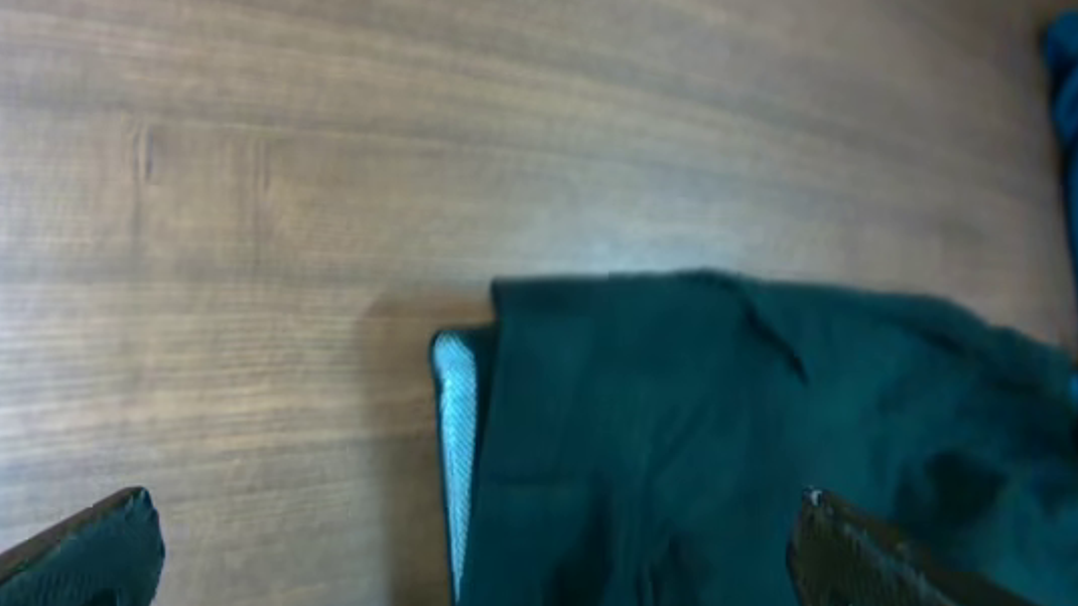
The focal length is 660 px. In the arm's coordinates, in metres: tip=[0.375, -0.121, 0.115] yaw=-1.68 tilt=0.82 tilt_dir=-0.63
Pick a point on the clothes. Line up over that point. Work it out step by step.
Clothes: at (744, 453)
Where the gripper would land: (282, 478)
Error right in the image ≈ 0.191 m
Error up in the image ≈ 0.009 m
Image right, in the arm's axes = (cos(yaw), sin(yaw)) = (cos(-1.68), sin(-1.68)) = (-0.109, -0.994)
Image up, in the arm's axes = (-sin(yaw), cos(yaw)) = (0.994, -0.109)
Move = error right × image right + error up × image up = 0.191 × (-0.109, -0.994) + 0.009 × (0.994, -0.109) = (-0.012, -0.191) m
New position = tip + move = (0.375, -0.121) + (-0.012, -0.191) = (0.363, -0.312) m
Distance to move = √((-0.012)² + (-0.191)²) = 0.191 m
Already lined up (within 0.02 m)? 0.191 ≥ 0.02, so no
